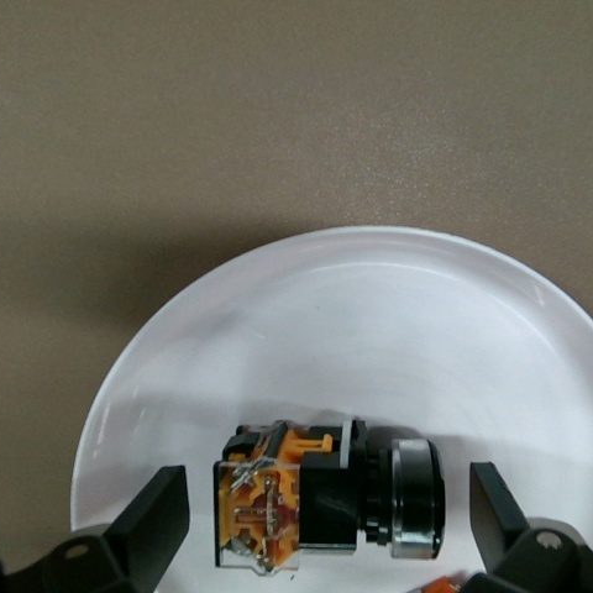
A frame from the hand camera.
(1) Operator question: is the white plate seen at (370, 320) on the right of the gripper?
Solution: Yep.
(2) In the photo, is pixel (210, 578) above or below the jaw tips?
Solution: Below.
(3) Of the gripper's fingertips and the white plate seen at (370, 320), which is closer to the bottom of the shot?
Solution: The gripper's fingertips.
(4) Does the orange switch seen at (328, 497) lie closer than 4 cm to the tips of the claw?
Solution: Yep.
